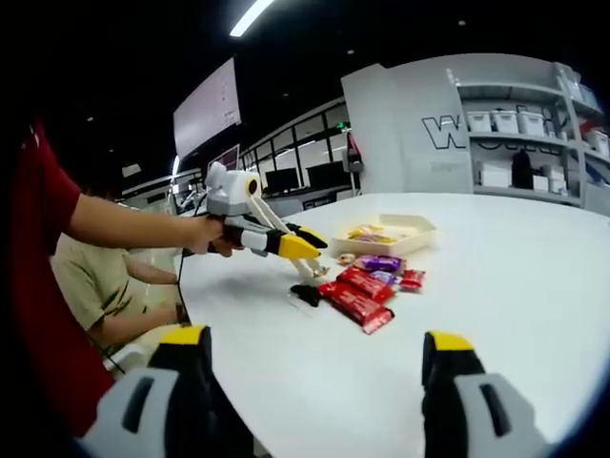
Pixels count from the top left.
**What depth does the camera see the spot at (361, 132) at (mm)? Roughly is fine.**
2513 mm

**What depth does the camera see the spot at (171, 224) at (mm)? Roughly is fine.**
246 mm

**What depth does the camera see the spot at (342, 396) at (mm)? Roughly is fine.**
109 mm

**What depth does the camera see the spot at (391, 308) at (mm)? Roughly is fine.**
196 mm

**What depth does the camera see the spot at (348, 78) at (mm)? Roughly is fine.**
2265 mm

**What depth does the camera see the spot at (459, 224) at (mm)? Roughly is fine.**
410 mm

**what is distance between the spot at (398, 146) and the spot at (348, 78)
Use mm. Roughly is fine.**
1341 mm

